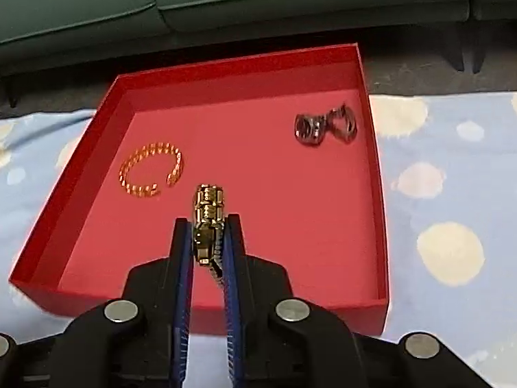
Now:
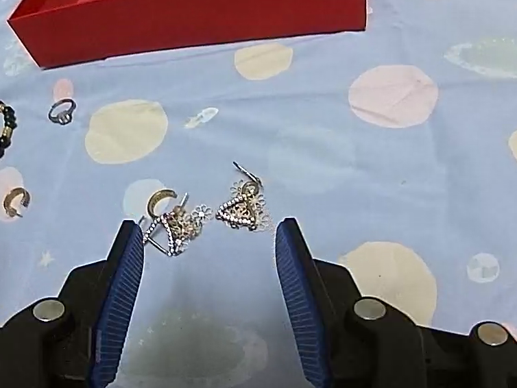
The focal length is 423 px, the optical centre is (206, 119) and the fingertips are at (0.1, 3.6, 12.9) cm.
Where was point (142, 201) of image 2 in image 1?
out of view
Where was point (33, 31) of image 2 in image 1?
[33, 293]
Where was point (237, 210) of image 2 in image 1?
out of view
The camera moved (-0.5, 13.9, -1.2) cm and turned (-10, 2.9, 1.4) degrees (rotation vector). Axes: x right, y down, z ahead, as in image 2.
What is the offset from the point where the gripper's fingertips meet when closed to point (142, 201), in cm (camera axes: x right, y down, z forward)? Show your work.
Same point in image 1: out of view, so can't triangulate
Estimated depth ≈ 20.6 cm
Right of the camera = (x - centre x) × depth / focal length = (142 - 206) × 20.6 / 423 = -3.1 cm
Down from the camera = (y - centre y) × depth / focal length = (201 - 119) × 20.6 / 423 = 4.0 cm
Offset = (right, down, depth) - fingertips = (-3.1, 4.0, 20.6) - (0.1, 3.6, 12.9) = (-3.2, 0.4, 7.7) cm
Between the fingers? no
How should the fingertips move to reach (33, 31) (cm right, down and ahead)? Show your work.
Same point in image 1: (33, 293)
Lens distortion: too large to triangulate
Estimated depth ≈ 27.6 cm
Right of the camera ≈ -12.2 cm
Down from the camera ≈ -6.1 cm
Offset = (right, down, depth) - fingertips = (-12.2, -6.1, 27.6) - (0.1, 3.6, 12.9) = (-12.3, -9.7, 14.7) cm
Between the fingers? no
